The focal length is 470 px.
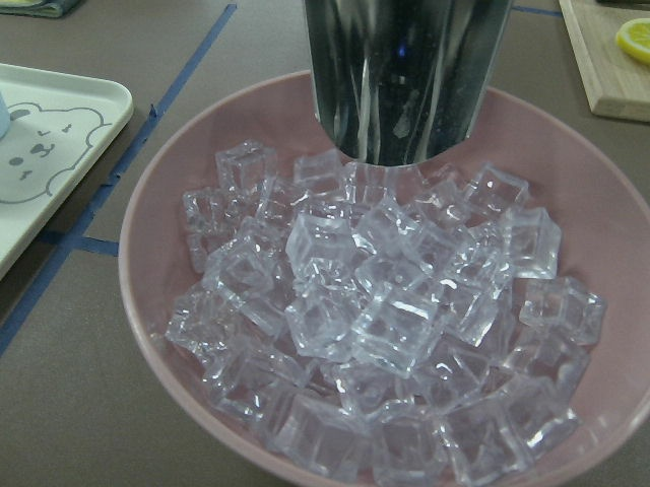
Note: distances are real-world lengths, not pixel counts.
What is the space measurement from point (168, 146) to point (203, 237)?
4.2 centimetres

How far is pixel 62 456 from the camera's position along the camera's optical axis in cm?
21.3

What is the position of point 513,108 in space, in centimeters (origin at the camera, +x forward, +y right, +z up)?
(23.5, 9.4, 6.9)

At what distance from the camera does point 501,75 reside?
420mm

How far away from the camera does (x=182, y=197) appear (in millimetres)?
207

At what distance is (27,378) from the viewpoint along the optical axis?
9.23 inches

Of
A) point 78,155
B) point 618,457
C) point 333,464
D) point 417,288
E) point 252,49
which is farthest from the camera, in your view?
point 252,49

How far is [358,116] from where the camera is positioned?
196 millimetres

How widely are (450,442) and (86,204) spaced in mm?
264

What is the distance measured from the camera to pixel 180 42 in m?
0.437

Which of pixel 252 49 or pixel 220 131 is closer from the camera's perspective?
pixel 220 131

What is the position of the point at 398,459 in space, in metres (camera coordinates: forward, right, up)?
(0.163, 0.025, -0.074)

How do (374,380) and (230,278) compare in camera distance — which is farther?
(230,278)

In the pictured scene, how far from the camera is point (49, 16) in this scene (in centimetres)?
46.0

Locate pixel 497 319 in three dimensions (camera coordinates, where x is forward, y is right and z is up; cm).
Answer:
(19.8, 7.2, -3.1)

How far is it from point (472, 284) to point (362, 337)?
5.6 centimetres

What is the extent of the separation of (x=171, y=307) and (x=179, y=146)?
7.1cm

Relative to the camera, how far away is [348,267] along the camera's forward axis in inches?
8.04

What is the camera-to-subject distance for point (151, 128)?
1.176ft

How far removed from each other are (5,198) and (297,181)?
8.12 inches

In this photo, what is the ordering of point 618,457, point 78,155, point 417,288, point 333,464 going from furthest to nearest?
point 78,155 → point 618,457 → point 417,288 → point 333,464

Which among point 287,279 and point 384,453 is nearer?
point 384,453

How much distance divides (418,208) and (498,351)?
0.080 meters
